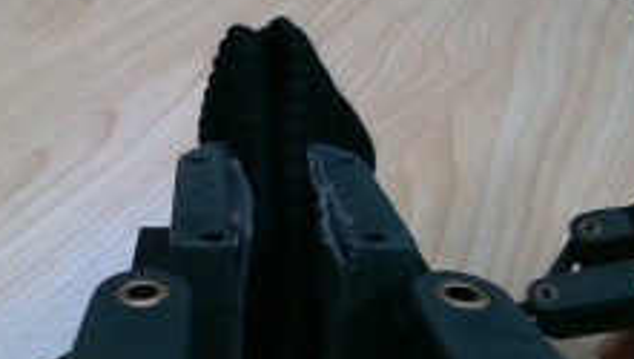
Q: Guess how far the spot at pixel (18, 190) is from the lens. Use a full sentence.
A: The spot at pixel (18, 190) has a depth from the camera of 19.7 cm.
Q: Guess how far the spot at pixel (288, 340) is from the lens. Use a full sentence.
A: The spot at pixel (288, 340) has a depth from the camera of 8.9 cm.
Q: Guess how far the spot at pixel (38, 190) is from the lens. Use a full sentence.
A: The spot at pixel (38, 190) has a depth from the camera of 20.0 cm.
Q: Guess how far the spot at pixel (500, 150) is from the lens. Use a full sentence.
A: The spot at pixel (500, 150) has a depth from the camera of 29.0 cm.
Q: Guess how far the spot at pixel (124, 225) is from the lens. Use a full sentence.
A: The spot at pixel (124, 225) has a depth from the camera of 20.2 cm.
Q: Guess how far the spot at pixel (294, 119) is from the lens. Use a full sentence.
A: The spot at pixel (294, 119) has a depth from the camera of 12.2 cm.
